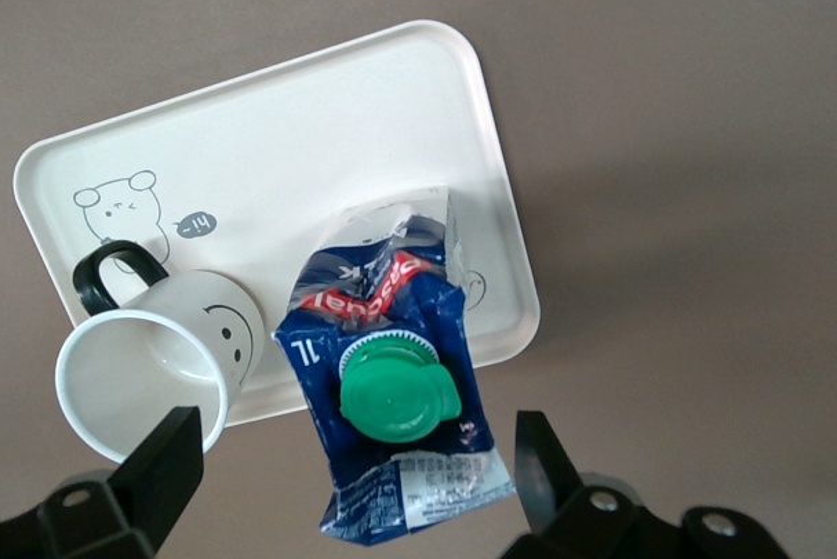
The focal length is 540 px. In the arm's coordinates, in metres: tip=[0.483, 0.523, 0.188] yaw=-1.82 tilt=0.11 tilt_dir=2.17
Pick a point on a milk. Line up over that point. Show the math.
Milk: at (393, 387)
Spot straight below the gripper: (364, 424)
Gap right in the image ~ 0.010 m
Gap up in the image ~ 0.017 m
Image right, in the arm's axes = (cos(yaw), sin(yaw)) = (cos(-1.82), sin(-1.82)) = (-0.247, -0.969)
Image up, in the arm's axes = (-sin(yaw), cos(yaw)) = (0.969, -0.247)
Move = gap right * image right + gap up * image up = 0.010 * (-0.247, -0.969) + 0.017 * (0.969, -0.247) = (0.014, -0.014) m
Target = tip + move = (0.483, 0.523) + (0.014, -0.014) = (0.497, 0.509) m
Length of the move = sqrt(0.014**2 + (-0.014)**2) = 0.01980 m
Lined up before the move (within 0.02 m)? 0.01980 < 0.02, so yes
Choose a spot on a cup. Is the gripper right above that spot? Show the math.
Cup: at (148, 359)
Spot straight below the gripper: (364, 424)
Gap right in the image ~ -0.172 m
Gap up in the image ~ -0.065 m (measured in the arm's xy plane; from this camera angle, the point appears above the landing spot)
Image right, in the arm's axes = (cos(yaw), sin(yaw)) = (cos(-1.82), sin(-1.82)) = (-0.247, -0.969)
Image up, in the arm's axes = (-sin(yaw), cos(yaw)) = (0.969, -0.247)
Move = gap right * image right + gap up * image up = -0.172 * (-0.247, -0.969) + (-0.065) * (0.969, -0.247) = (-0.021, 0.183) m
Target = tip + move = (0.483, 0.523) + (-0.021, 0.183) = (0.462, 0.706) m
Length of the move = sqrt((-0.021)**2 + 0.183**2) = 0.184 m
Lined up (within 0.02 m)? 0.184 >= 0.02, so no
